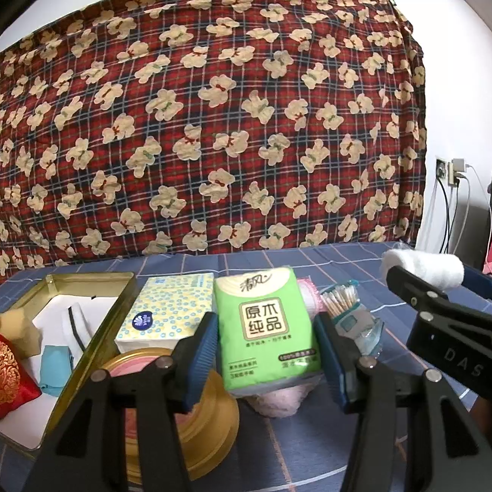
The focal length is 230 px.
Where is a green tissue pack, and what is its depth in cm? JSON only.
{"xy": [269, 346], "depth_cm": 10.2}
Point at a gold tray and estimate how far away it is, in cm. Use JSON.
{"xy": [109, 284], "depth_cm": 29.7}
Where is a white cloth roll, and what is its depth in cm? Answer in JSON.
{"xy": [441, 270], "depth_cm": 13.8}
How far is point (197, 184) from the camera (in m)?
0.449
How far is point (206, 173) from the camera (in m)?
0.444
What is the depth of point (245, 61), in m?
0.350
